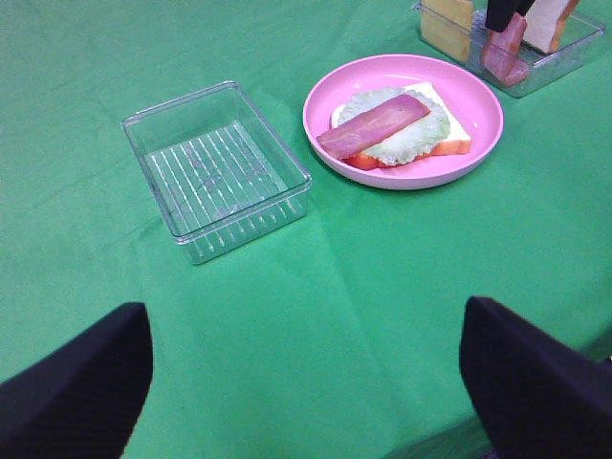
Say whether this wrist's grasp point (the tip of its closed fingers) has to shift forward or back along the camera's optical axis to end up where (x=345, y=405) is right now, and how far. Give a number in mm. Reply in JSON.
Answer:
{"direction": "forward", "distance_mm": 226}

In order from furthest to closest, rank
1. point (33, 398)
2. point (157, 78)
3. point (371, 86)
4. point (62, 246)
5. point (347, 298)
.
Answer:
point (157, 78) > point (371, 86) > point (62, 246) > point (347, 298) > point (33, 398)

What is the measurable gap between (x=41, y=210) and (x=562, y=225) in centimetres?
51.3

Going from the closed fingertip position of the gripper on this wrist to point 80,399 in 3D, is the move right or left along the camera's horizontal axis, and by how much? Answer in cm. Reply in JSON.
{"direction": "left", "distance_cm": 4.0}

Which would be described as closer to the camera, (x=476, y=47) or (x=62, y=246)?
(x=62, y=246)

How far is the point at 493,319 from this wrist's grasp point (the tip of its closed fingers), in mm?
46

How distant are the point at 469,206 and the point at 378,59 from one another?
0.731ft

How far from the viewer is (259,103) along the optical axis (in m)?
0.586

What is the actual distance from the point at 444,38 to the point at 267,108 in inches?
9.74

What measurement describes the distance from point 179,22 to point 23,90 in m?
0.244

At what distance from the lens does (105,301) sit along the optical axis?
0.416 meters

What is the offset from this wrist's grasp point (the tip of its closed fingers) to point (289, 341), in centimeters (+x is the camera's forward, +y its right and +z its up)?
(26.0, -1.2, -7.6)

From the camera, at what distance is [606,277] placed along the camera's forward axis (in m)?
0.401

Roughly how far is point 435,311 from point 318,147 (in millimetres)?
195

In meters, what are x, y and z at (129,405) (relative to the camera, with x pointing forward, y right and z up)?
(0.106, -0.039, -0.044)

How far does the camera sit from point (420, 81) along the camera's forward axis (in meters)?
0.569

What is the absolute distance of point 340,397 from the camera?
0.351 meters

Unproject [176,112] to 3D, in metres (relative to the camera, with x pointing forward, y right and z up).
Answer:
(0.523, -0.141, 0.106)

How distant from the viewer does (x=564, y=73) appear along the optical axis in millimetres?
579

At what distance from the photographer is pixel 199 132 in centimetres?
55.3

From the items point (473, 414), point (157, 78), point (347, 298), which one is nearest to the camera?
point (473, 414)

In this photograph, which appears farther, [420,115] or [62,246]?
[420,115]

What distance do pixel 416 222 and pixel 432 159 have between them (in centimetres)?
8.5

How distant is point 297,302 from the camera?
0.403 metres

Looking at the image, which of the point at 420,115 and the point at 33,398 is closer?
the point at 33,398

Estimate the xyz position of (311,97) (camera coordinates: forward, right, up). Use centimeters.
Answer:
(53.7, 0.8, 12.7)

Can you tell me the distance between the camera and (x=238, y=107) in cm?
54.4
